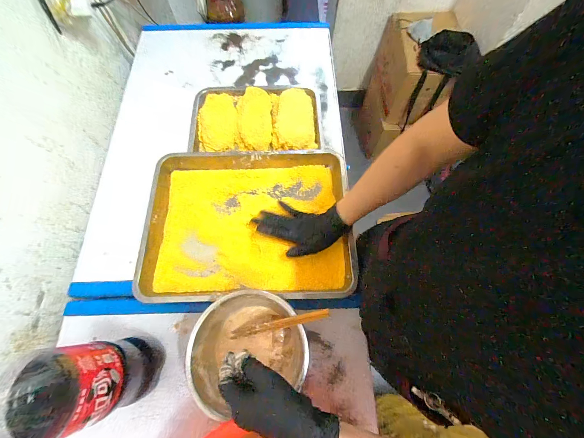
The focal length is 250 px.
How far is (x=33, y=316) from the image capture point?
53.2 cm

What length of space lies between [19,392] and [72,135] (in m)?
0.64

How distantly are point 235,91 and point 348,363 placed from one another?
29.78 inches

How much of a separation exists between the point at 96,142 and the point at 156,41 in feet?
1.40

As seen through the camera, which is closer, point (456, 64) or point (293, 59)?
point (293, 59)

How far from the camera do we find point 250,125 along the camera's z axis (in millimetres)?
676

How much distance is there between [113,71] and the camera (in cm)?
83.1

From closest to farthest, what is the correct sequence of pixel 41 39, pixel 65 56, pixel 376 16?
1. pixel 41 39
2. pixel 65 56
3. pixel 376 16

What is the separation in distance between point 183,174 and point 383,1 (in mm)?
1442

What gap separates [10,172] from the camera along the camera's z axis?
0.50m

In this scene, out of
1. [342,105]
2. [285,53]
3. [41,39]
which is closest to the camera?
[41,39]

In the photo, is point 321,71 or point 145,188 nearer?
point 145,188

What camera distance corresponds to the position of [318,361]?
49.4 centimetres

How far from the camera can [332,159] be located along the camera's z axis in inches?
24.61

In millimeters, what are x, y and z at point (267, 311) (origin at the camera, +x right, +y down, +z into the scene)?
(-49, 187, 508)

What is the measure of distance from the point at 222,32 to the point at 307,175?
0.64 meters

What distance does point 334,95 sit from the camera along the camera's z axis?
76.7 centimetres

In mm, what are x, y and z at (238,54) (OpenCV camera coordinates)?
(-178, -548, 841)

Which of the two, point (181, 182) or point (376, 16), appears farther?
point (376, 16)

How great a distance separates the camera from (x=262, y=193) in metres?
0.62

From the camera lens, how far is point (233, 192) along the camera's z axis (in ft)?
2.03

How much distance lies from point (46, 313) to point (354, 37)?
1.83 m

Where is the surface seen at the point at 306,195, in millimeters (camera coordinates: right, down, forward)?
(36, -58, 622)
